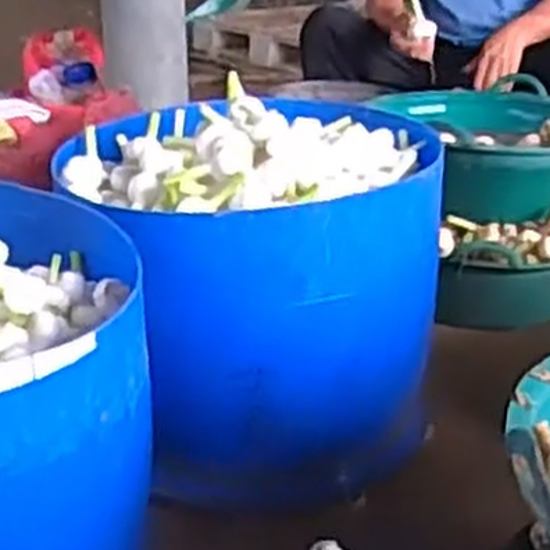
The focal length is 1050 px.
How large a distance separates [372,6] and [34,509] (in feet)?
6.567

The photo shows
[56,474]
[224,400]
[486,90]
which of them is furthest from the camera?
[486,90]

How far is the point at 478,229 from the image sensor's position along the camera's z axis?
2.106 m

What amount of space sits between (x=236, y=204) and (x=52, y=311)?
0.294 meters

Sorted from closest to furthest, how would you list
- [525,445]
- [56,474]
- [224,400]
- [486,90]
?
[525,445] < [56,474] < [224,400] < [486,90]

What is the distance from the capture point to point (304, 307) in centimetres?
141.4

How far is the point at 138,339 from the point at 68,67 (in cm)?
120.4

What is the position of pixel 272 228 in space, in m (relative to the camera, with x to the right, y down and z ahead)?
(-0.003, -0.059, 1.369)

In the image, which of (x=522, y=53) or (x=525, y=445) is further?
(x=522, y=53)

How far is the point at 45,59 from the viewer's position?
2.291 meters

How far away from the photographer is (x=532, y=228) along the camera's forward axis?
2096 millimetres

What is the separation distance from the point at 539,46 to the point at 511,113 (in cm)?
37.6

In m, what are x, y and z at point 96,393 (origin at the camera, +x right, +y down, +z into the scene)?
(-0.186, 0.124, 1.087)

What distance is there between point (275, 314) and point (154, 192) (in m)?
0.243

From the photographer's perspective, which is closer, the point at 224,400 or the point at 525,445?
the point at 525,445

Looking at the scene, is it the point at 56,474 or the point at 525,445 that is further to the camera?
the point at 56,474

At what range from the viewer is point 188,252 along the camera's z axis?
1346mm

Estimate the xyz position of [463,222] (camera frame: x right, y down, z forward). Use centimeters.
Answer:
(37.7, -10.2, 212.6)

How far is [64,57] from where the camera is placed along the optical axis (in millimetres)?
2337

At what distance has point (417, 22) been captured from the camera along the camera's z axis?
2488 millimetres

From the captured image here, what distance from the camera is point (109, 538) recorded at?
121.9 centimetres

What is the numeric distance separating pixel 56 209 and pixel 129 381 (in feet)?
1.202

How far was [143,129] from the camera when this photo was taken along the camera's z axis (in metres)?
1.696
